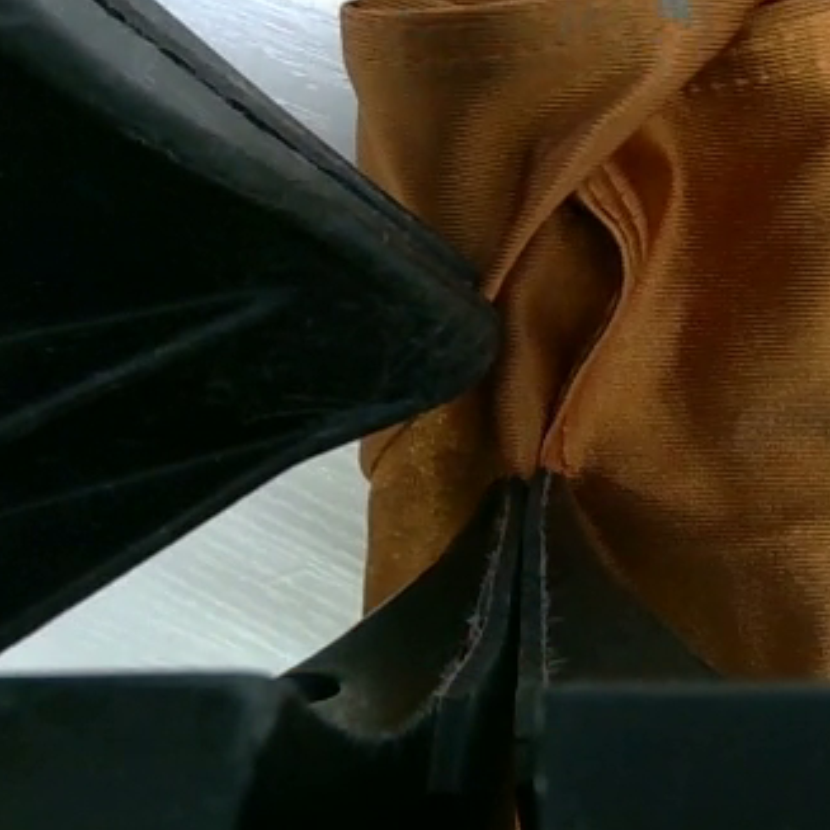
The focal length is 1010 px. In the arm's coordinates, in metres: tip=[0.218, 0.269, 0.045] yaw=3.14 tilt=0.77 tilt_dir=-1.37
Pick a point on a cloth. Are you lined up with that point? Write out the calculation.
Cloth: at (681, 173)
Where the gripper would land if it went straight down: (559, 469)
Offset right in the image ≈ 0.022 m
Offset up in the image ≈ 0.047 m
Image right, in the arm's axes = (cos(yaw), sin(yaw)) = (cos(3.14), sin(3.14)) = (-1.000, 0.002)
Image up, in the arm's axes = (-sin(yaw), cos(yaw)) = (-0.002, -1.000)
Move = offset right × image right + offset up × image up = 0.022 × (-1.000, 0.002) + 0.047 × (-0.002, -1.000) = (-0.022, -0.047) m
New position = tip + move = (0.218, 0.269) + (-0.022, -0.047) = (0.196, 0.222) m
Distance to move = √((-0.022)² + (-0.047)²) = 0.052 m
Lined up (within 0.02 m)? 0.052 ≥ 0.02, so no
